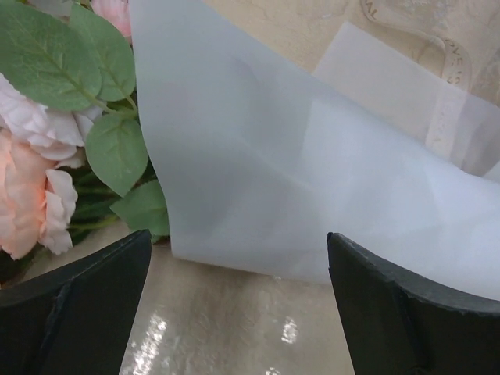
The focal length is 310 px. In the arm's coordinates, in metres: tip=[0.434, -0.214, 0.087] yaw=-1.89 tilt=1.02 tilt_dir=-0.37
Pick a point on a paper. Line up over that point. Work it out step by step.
Paper: at (269, 162)
Where the gripper would land: (236, 241)
Offset right in the image ≈ 0.016 m
Offset up in the image ≈ 0.040 m
Image right, in the arm's axes = (cos(yaw), sin(yaw)) = (cos(-1.89), sin(-1.89)) = (-0.314, -0.949)
Image up, in the arm's axes = (-sin(yaw), cos(yaw)) = (0.949, -0.314)
Move = offset right × image right + offset up × image up = 0.016 × (-0.314, -0.949) + 0.040 × (0.949, -0.314) = (0.033, -0.028) m
New position = tip + move = (0.434, -0.214) + (0.033, -0.028) = (0.467, -0.242) m
Distance to move = √(0.033² + (-0.028)²) = 0.043 m
Lined up before the move (within 0.02 m)? 0.043 ≥ 0.02, so no
